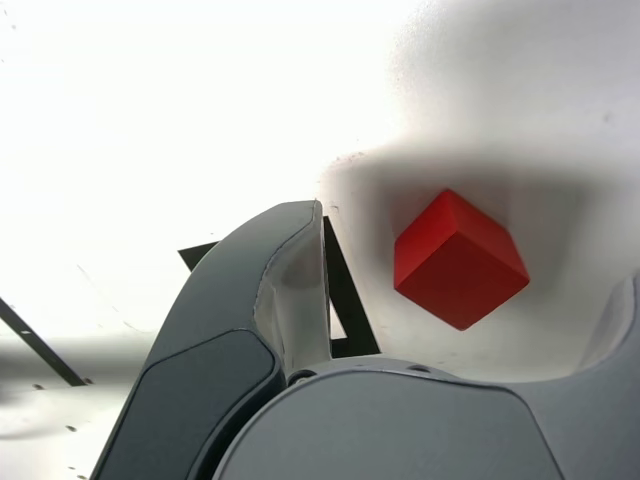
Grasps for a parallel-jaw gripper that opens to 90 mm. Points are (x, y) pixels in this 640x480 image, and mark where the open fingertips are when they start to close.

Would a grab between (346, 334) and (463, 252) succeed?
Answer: No

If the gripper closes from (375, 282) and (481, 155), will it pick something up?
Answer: Yes

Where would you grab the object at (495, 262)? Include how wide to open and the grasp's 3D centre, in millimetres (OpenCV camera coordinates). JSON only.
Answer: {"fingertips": [[364, 264], [553, 228]], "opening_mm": 89, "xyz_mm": [66, 4, 190]}

